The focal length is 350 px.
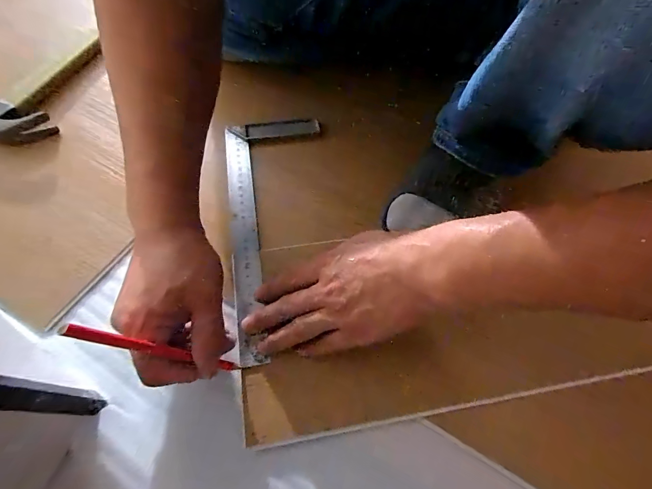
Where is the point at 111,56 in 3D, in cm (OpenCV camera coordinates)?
(-16.6, -14.6, 27.2)

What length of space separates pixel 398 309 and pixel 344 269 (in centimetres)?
5.4

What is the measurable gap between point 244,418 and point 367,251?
0.18 m

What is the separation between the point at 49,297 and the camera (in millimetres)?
367

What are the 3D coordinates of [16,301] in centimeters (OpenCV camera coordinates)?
(-30.3, 5.5, 34.3)

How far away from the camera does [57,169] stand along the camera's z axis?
0.42 meters

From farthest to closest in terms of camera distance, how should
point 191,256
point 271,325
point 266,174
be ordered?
point 266,174
point 271,325
point 191,256

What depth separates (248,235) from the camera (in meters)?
0.38

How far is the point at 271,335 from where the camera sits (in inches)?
12.44

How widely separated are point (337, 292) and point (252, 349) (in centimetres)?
10.3

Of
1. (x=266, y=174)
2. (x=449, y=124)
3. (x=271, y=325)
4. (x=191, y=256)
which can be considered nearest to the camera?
(x=191, y=256)

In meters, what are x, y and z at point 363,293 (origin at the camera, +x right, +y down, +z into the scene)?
(0.029, 0.039, 0.277)

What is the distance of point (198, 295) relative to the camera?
27.1 cm

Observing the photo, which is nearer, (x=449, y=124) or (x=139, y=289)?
(x=139, y=289)

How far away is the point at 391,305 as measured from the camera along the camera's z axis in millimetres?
267

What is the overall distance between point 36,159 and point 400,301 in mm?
462

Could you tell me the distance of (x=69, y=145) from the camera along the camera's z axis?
439 millimetres

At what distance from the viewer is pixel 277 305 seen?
12.64 inches

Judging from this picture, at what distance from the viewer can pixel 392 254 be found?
0.27m

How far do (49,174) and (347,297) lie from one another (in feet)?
1.27

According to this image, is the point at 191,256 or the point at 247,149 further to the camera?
the point at 247,149

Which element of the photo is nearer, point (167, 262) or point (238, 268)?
point (167, 262)

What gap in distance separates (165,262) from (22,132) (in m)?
0.31
